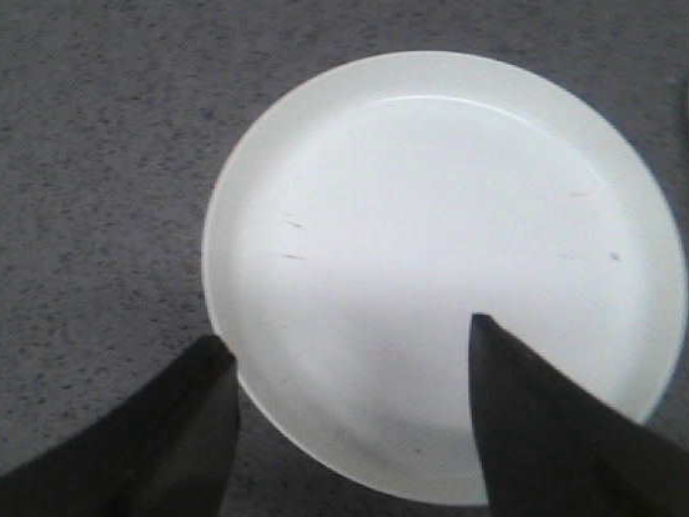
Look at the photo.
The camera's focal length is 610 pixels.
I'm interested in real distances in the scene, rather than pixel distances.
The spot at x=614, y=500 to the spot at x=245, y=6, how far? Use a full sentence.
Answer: Measured point to point, the spot at x=614, y=500 and the spot at x=245, y=6 are 29.8 cm apart.
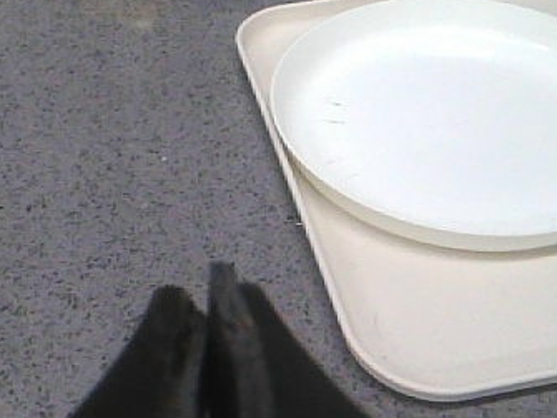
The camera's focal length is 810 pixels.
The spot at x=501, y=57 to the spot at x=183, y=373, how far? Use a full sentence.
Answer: Measured point to point, the spot at x=501, y=57 and the spot at x=183, y=373 are 39.8 cm apart.
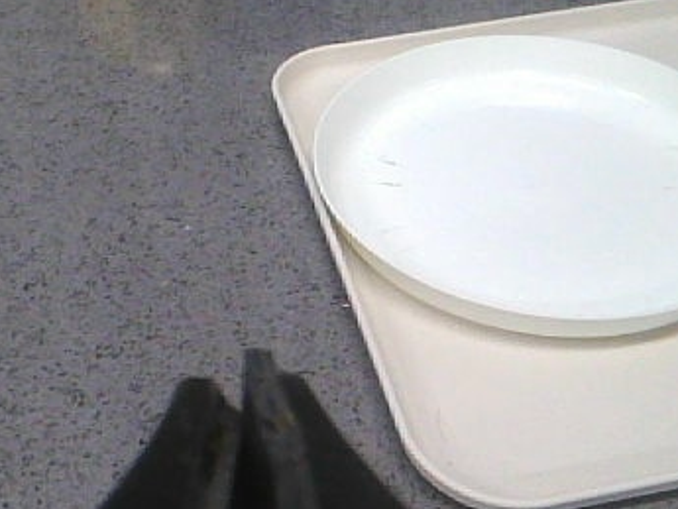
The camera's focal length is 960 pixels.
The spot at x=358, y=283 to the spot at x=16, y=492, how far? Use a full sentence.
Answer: Measured point to point, the spot at x=358, y=283 and the spot at x=16, y=492 are 14.7 cm apart.
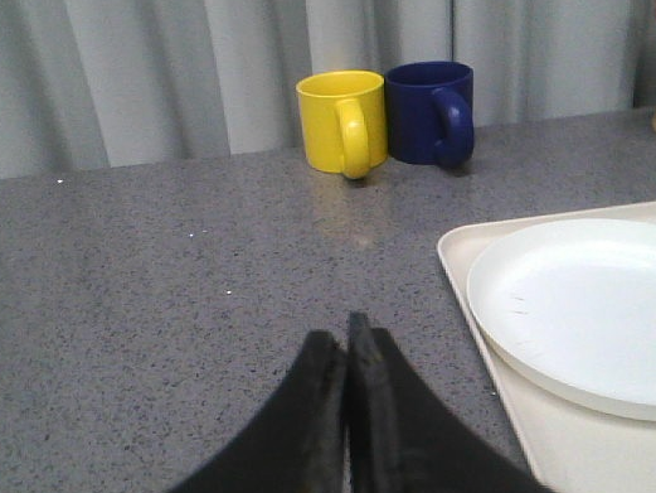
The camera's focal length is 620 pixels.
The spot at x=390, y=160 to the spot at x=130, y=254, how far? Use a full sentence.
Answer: Measured point to point, the spot at x=390, y=160 and the spot at x=130, y=254 are 27.1 cm apart.
